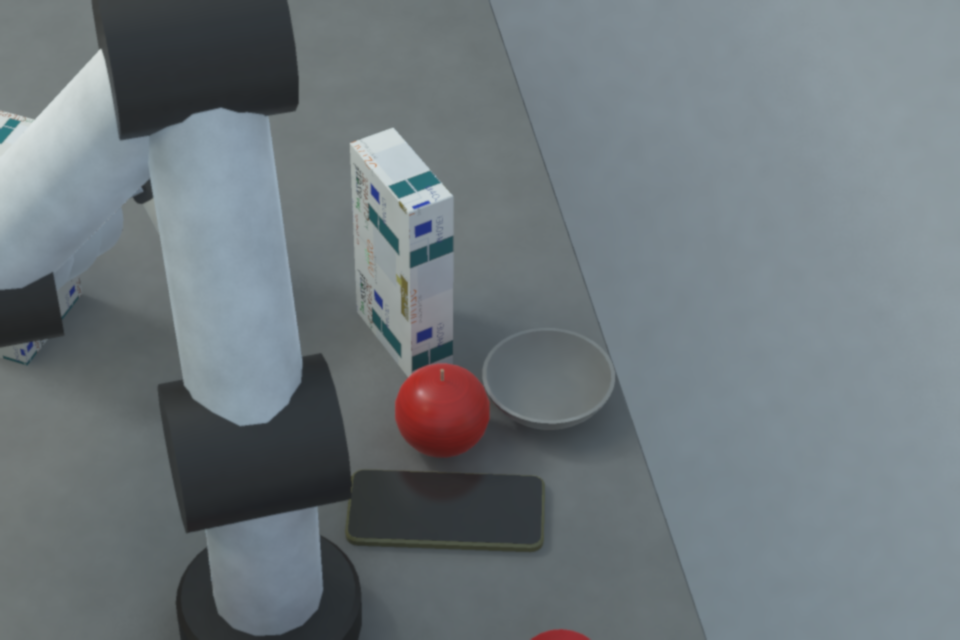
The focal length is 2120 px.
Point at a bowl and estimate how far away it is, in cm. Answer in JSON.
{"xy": [548, 378], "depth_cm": 165.6}
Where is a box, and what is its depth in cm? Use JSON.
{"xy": [402, 251], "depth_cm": 157.2}
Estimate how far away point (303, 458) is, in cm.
131.6
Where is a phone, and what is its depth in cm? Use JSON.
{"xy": [446, 510], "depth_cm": 155.3}
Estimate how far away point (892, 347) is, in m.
2.624
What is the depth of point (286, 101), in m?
1.242
